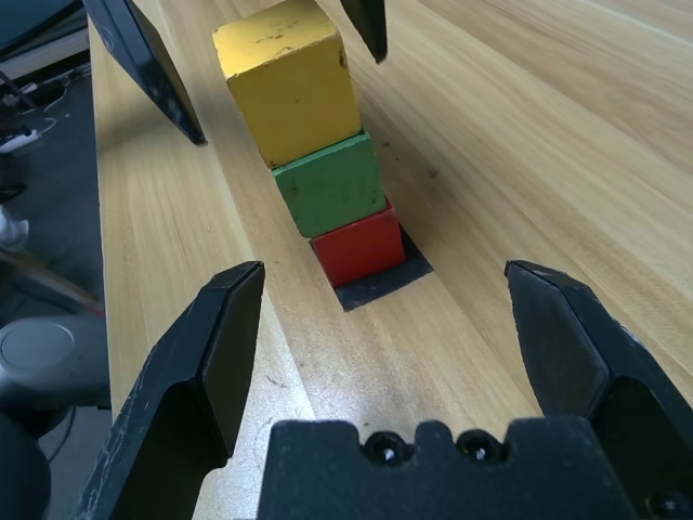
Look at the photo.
[INFO] viewer distance to the flat black square marker at (388, 284): 21.3 centimeters
[INFO] 3D distance between the spot at pixel (541, 287) and the flat black square marker at (388, 284): 11.2 centimeters
[INFO] real distance the spot at pixel (624, 355) to the spot at pixel (82, 78): 326.5 centimeters
[INFO] the spot at pixel (541, 287) depth value: 10.4 centimeters
[INFO] viewer distance to the spot at pixel (116, 399): 20.7 centimeters
[INFO] line length the spot at pixel (382, 360) to the spot at pixel (248, 464): 7.1 centimeters
